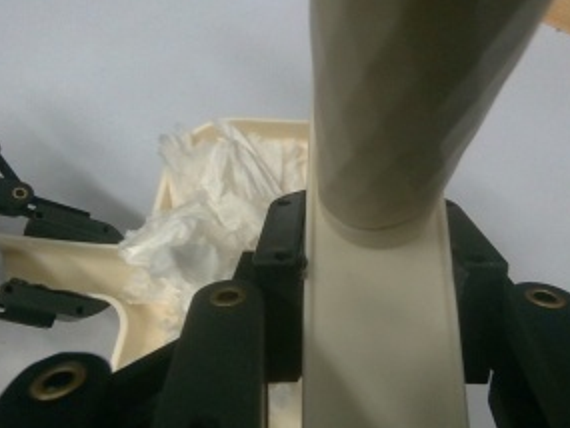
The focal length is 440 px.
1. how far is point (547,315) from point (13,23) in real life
approximately 42.0 cm
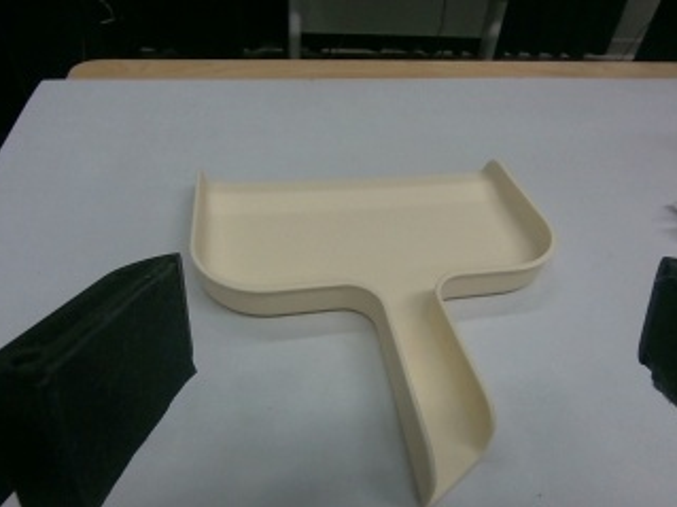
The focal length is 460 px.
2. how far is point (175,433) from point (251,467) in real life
approximately 3.0 cm
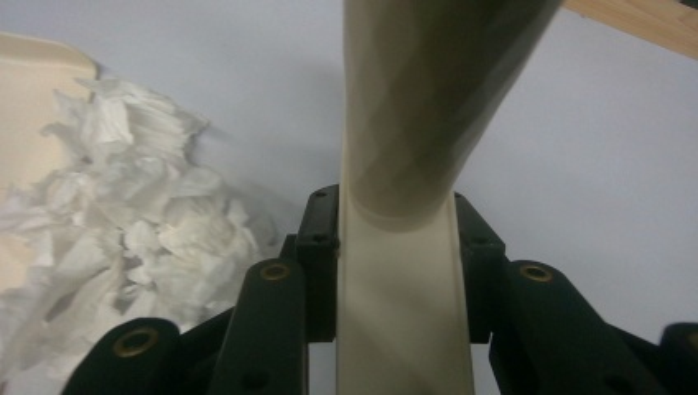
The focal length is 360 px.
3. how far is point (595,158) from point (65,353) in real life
approximately 26.8 cm
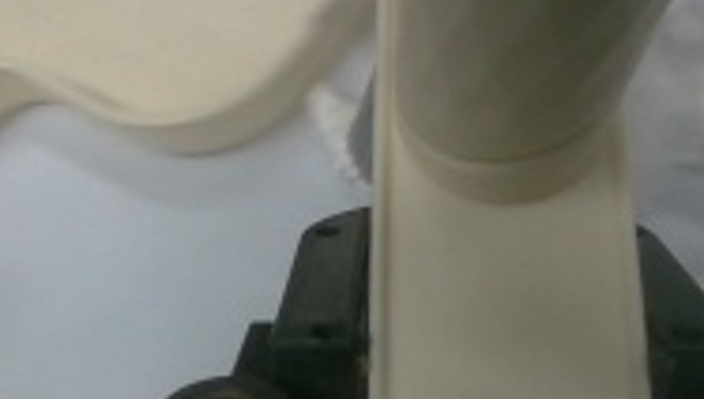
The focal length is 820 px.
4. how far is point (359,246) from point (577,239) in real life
approximately 2.8 cm
